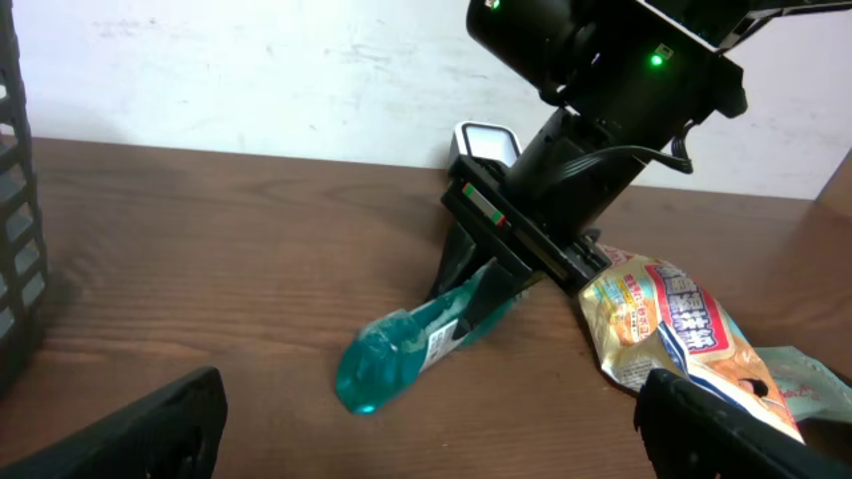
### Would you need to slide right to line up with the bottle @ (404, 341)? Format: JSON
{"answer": false}

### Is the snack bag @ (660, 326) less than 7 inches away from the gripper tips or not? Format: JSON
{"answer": false}

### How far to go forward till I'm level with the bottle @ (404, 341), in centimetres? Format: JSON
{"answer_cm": 13.9}

